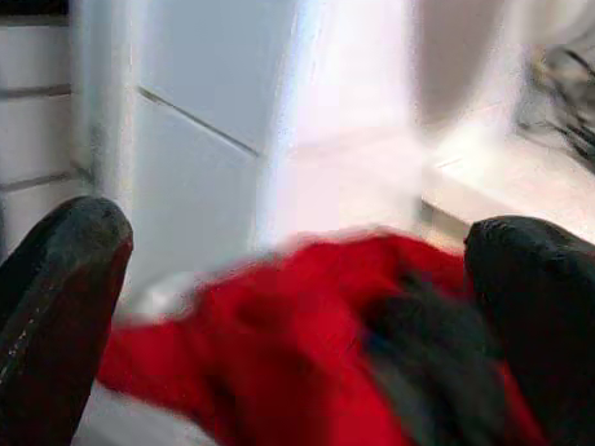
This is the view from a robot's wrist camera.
Q1. In this image, which is closer: pixel [286, 7] or pixel [31, 241]?
A1. pixel [31, 241]

Q2. How much larger is the depth of pixel [537, 171] than that of pixel [101, 169]?
A2. 0.157 m

Q3. How big is the depth gap between pixel [578, 189] and pixel [123, 239]?
A3. 0.444 m

Q4. Depth of pixel [23, 419] from the viewer?
A4. 0.062 m

Q5. Estimate the true distance between pixel [537, 171] and pixel [123, 239].
A5. 0.524 m

Q6. Checking: how far is pixel [578, 189] from pixel [23, 419]?
A6. 0.569 m

